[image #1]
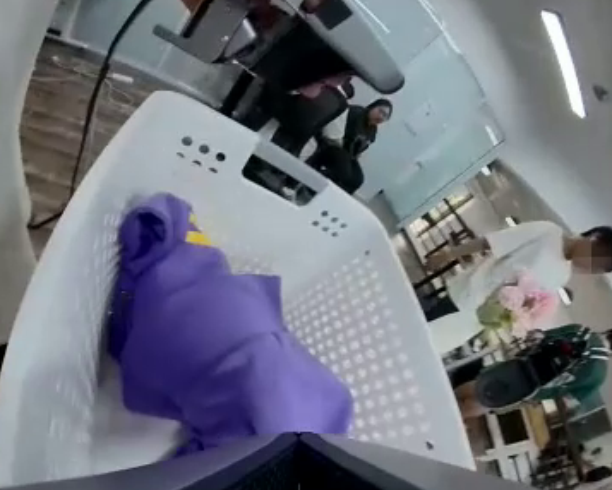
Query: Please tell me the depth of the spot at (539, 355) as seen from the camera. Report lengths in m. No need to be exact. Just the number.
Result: 1.3
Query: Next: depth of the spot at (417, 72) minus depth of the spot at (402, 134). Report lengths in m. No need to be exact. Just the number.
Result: -0.6
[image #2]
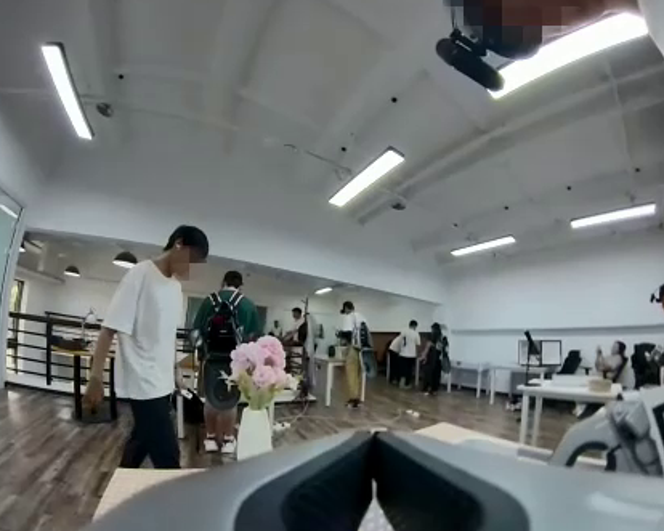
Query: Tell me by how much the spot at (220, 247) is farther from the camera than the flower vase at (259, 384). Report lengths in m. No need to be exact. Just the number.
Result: 3.0
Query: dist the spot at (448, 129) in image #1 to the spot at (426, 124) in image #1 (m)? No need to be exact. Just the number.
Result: 0.3
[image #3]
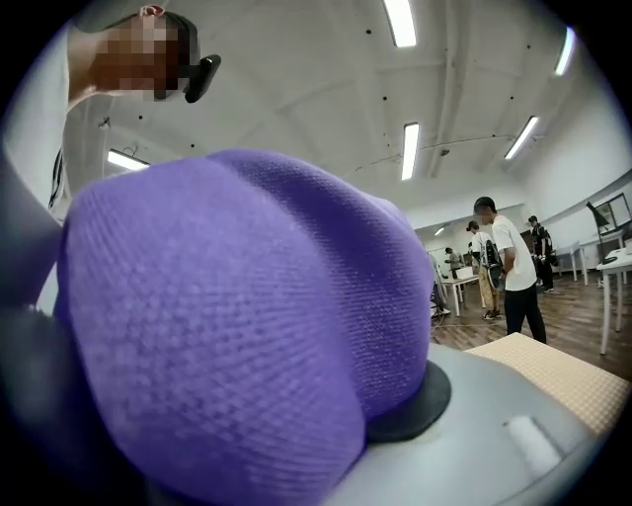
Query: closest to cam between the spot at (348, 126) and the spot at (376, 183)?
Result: spot at (348, 126)
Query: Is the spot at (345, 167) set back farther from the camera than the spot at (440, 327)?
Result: Yes
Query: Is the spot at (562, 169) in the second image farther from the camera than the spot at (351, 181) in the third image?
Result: No
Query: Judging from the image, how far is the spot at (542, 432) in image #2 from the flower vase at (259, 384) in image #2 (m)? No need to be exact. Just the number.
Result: 3.3
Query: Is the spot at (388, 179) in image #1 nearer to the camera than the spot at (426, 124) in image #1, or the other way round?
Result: spot at (426, 124) in image #1
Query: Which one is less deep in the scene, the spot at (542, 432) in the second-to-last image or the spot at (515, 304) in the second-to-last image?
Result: spot at (542, 432) in the second-to-last image
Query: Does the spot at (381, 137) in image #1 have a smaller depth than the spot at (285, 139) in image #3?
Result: No
